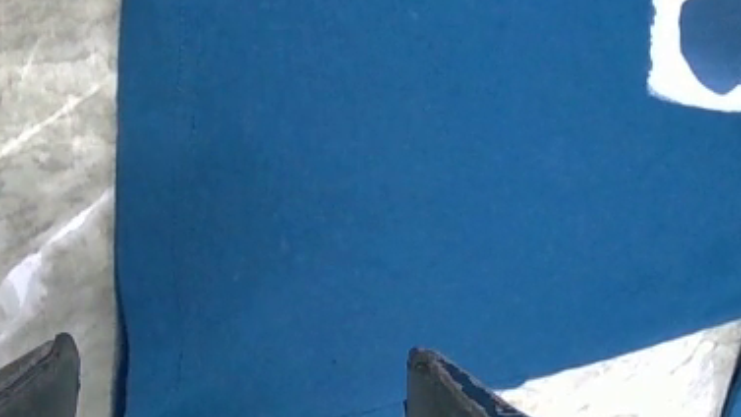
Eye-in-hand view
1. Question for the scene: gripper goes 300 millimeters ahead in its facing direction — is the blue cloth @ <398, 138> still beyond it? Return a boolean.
False
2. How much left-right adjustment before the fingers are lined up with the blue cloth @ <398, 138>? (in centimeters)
Right: 5.2 centimeters
